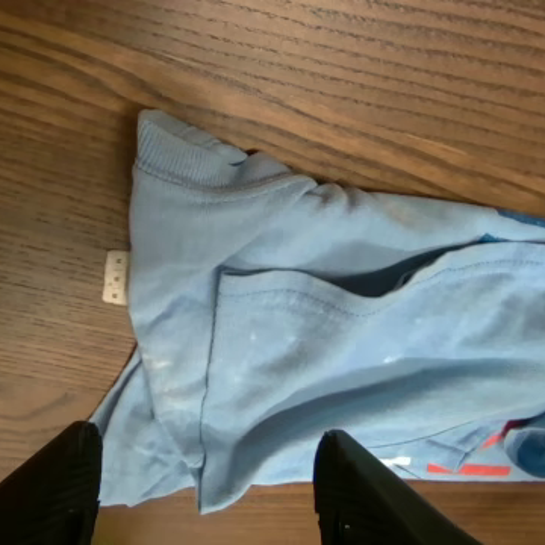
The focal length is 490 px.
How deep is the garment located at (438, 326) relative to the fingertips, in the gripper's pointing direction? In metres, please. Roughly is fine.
Roughly 0.12 meters.

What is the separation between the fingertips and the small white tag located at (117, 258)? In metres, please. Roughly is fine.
Looks like 0.13 meters.

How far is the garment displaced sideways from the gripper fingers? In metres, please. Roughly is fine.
Maybe 0.11 meters to the right.

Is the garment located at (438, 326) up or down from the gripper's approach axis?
It's down.

